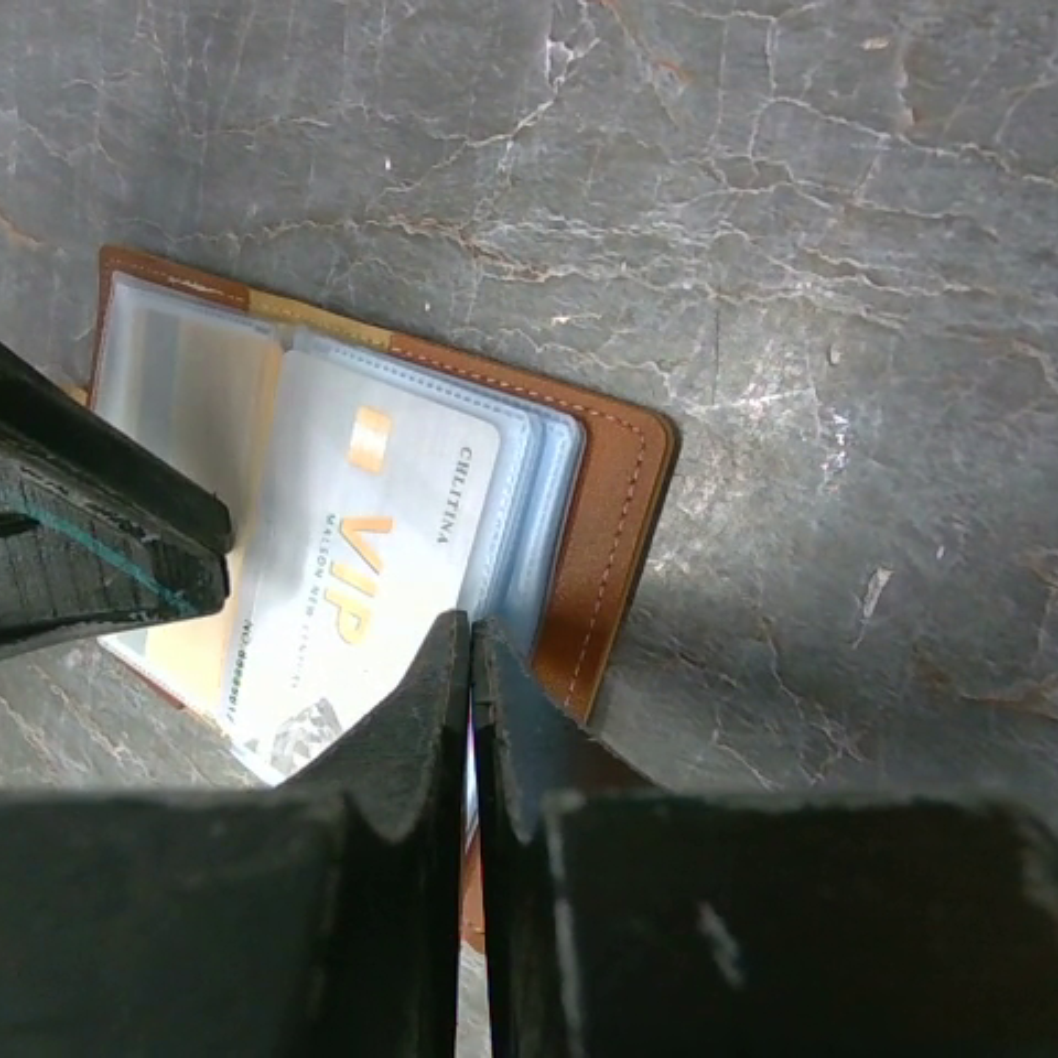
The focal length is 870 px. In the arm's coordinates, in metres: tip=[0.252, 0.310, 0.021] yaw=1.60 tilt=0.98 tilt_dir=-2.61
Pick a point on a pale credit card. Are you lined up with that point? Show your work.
Pale credit card: pixel (380, 472)
Going straight down, the gripper lands at: (506, 624)
Gap right in the picture ≈ -0.021 m
Gap up in the picture ≈ 0.029 m
Picture right, in the arm's axes = (cos(yaw), sin(yaw)) = (cos(1.60), sin(1.60)) = (-0.029, 1.000)
Picture up, in the arm's axes = (-sin(yaw), cos(yaw)) = (-1.000, -0.029)
Move = gap right * picture right + gap up * picture up = -0.021 * (-0.029, 1.000) + 0.029 * (-1.000, -0.029) = (-0.028, -0.022) m
New position = tip + move = (0.252, 0.310) + (-0.028, -0.022) = (0.224, 0.288) m
Distance to move = sqrt((-0.028)^2 + (-0.022)^2) = 0.036 m
Lined up (within 0.02 m)? 0.036 >= 0.02, so no
